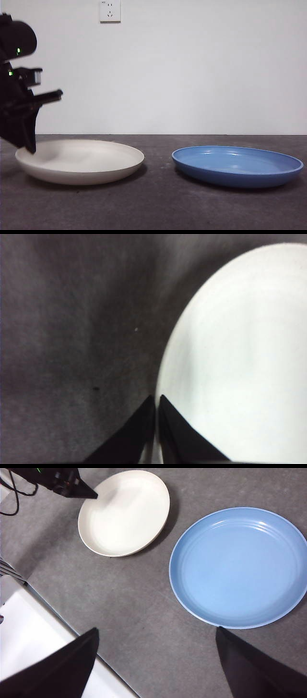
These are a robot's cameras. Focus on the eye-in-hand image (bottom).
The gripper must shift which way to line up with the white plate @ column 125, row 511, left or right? left
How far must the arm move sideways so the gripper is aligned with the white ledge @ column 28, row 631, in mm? 254 to the left
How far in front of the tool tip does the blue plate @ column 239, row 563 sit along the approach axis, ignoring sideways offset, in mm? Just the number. 225
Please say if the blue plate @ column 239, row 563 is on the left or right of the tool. right
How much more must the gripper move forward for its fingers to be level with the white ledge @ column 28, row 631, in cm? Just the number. 26.2
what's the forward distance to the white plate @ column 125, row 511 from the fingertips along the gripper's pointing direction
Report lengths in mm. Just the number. 385
